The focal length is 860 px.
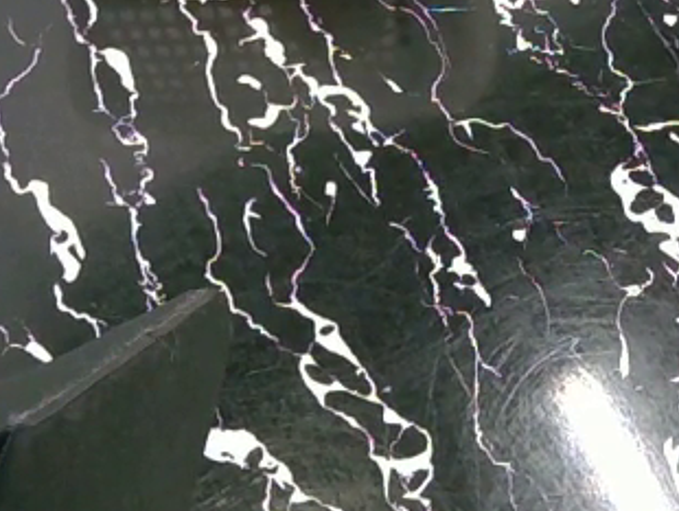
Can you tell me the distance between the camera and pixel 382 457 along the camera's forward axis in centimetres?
37.4

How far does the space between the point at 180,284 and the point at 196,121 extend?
78mm

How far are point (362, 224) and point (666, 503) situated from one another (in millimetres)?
182

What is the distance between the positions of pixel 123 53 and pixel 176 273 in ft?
0.376

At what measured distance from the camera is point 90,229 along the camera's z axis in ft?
1.360

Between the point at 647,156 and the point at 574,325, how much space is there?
0.292 feet

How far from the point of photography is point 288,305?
39.4 cm

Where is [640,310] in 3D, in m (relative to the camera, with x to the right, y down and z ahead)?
(0.136, 0.025, 0.373)

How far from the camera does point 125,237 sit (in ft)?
1.350

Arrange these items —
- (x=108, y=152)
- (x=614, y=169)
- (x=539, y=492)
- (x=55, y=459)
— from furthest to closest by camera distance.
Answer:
(x=108, y=152), (x=614, y=169), (x=539, y=492), (x=55, y=459)

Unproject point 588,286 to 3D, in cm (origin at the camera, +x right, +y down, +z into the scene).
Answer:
(11.3, 1.4, 37.8)

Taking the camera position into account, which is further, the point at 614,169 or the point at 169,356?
the point at 614,169

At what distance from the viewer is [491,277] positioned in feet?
1.263

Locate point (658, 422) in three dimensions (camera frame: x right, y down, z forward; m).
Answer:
(0.139, 0.073, 0.361)

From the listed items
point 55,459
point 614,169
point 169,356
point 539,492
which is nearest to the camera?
point 55,459

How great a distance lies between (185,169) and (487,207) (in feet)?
0.468

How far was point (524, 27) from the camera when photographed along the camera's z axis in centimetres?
41.1

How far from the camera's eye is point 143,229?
411 millimetres

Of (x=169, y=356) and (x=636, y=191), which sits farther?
(x=636, y=191)

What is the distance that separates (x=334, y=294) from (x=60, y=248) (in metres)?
0.127

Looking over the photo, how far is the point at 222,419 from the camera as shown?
387mm

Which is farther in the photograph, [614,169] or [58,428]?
[614,169]

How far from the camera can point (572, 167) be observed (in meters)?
0.392
